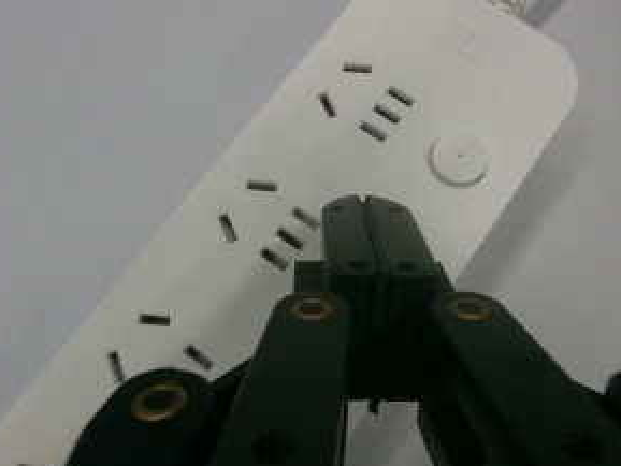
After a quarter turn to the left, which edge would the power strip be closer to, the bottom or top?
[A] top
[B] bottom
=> A
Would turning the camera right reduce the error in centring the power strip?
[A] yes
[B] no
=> A
